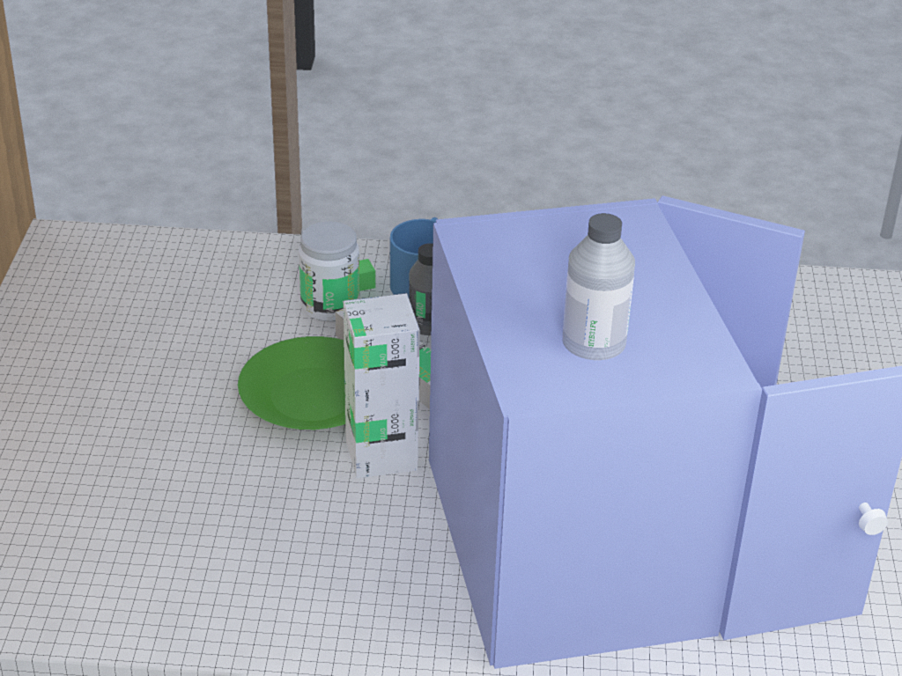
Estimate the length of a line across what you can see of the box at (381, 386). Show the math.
Real span ≈ 8.1 cm
Opposite edges: (345, 387), (418, 385)
Apparent span = √((418 - 345)² + (387 - 385)²) = 73 px
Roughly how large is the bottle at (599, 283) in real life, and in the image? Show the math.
Real span ≈ 14.1 cm
Opposite edges: (592, 359), (606, 213)
Apparent span = √((606 - 592)² + (359 - 213)²) = 147 px
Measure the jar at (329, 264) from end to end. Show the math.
Real span ≈ 12.6 cm
Opposite edges: (329, 221), (329, 320)
Apparent span = 320 - 221 = 99 px
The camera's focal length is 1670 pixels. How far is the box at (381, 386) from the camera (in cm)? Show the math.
Depth = focal length × real span / apparent span = 1670 × 8.1 / 73 = 185.3 cm
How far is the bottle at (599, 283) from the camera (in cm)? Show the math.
Depth = focal length × real span / apparent span = 1670 × 14.1 / 147 = 160.2 cm
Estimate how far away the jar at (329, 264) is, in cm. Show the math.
Depth = focal length × real span / apparent span = 1670 × 12.6 / 99 = 212.5 cm
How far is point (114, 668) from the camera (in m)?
1.67
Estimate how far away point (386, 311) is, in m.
1.81
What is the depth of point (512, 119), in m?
4.20
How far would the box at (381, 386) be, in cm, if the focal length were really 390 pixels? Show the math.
Depth = focal length × real span / apparent span = 390 × 8.1 / 73 = 43.3 cm
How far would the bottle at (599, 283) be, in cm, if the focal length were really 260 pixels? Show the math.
Depth = focal length × real span / apparent span = 260 × 14.1 / 147 = 24.9 cm
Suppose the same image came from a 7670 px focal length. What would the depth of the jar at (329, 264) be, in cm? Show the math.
Depth = focal length × real span / apparent span = 7670 × 12.6 / 99 = 976.2 cm
